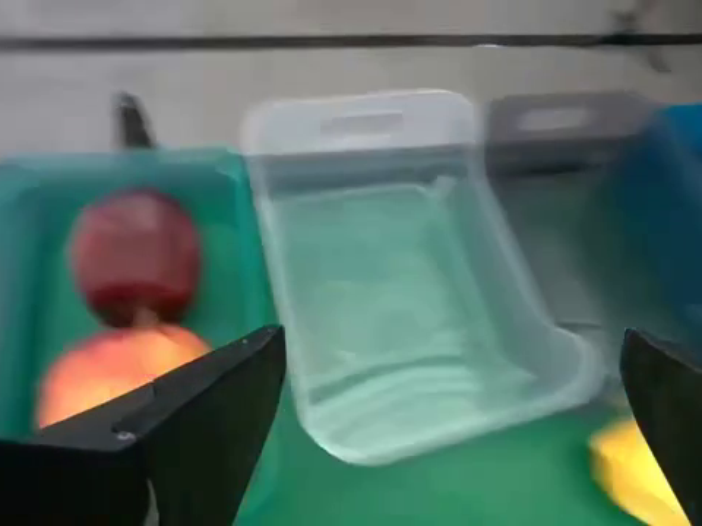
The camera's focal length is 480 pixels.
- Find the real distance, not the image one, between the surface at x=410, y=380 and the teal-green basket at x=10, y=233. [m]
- 0.24m
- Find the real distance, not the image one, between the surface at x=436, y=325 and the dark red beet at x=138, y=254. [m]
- 0.18m
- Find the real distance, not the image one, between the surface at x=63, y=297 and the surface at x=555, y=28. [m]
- 2.01m
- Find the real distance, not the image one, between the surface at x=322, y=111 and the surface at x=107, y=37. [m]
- 1.44m
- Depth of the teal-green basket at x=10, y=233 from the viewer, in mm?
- 275mm
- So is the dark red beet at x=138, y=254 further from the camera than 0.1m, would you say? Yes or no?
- yes
